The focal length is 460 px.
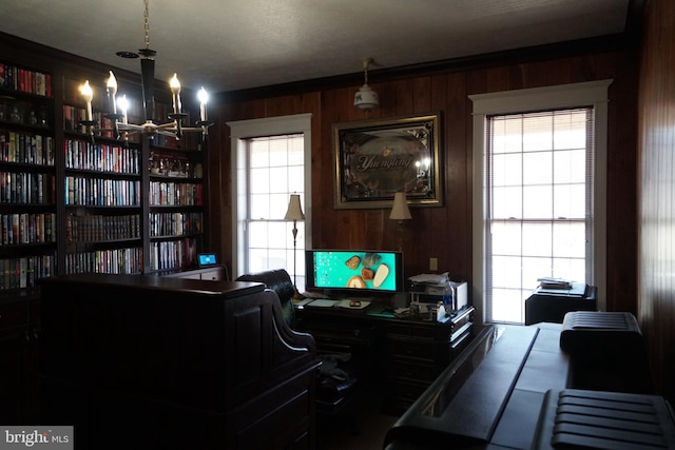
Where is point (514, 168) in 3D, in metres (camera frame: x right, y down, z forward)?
(1.40, -0.45, 3.69)

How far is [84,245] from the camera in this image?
4.09m

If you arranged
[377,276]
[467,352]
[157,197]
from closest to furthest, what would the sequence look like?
[467,352] → [377,276] → [157,197]

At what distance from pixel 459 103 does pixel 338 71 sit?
109cm

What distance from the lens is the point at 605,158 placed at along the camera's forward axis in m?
3.34

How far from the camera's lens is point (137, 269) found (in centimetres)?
437

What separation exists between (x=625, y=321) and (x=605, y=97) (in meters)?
2.48

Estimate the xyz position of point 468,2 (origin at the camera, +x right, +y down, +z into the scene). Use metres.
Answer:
(0.78, -1.32, 2.76)

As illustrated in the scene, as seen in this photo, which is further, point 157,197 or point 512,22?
point 157,197

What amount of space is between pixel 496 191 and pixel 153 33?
281cm

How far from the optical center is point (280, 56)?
370cm

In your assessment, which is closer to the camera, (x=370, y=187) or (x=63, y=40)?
(x=63, y=40)

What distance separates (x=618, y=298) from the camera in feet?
11.0

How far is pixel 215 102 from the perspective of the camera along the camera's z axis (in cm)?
492

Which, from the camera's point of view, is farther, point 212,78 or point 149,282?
point 212,78

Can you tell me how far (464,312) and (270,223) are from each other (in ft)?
7.14

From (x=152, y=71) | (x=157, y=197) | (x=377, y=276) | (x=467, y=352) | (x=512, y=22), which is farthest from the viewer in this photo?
(x=157, y=197)

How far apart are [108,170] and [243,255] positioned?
153 cm

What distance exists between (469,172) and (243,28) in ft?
6.69

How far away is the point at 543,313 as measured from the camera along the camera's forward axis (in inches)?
109

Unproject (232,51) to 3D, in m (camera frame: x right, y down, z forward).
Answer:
(-0.81, -1.34, 3.57)

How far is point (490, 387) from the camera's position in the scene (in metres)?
1.04

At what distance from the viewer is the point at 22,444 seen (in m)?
2.16
